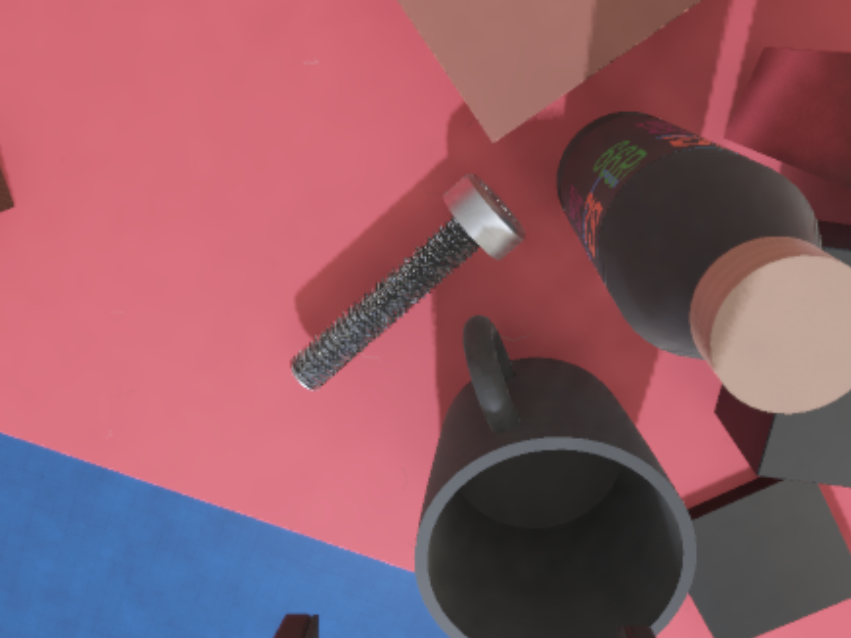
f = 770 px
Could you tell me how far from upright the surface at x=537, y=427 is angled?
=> 3°
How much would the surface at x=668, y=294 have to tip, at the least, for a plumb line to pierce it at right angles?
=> 69°
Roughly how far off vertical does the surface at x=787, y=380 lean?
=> 90°
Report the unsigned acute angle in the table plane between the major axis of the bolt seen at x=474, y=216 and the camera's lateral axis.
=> 43°
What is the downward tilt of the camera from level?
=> 69°
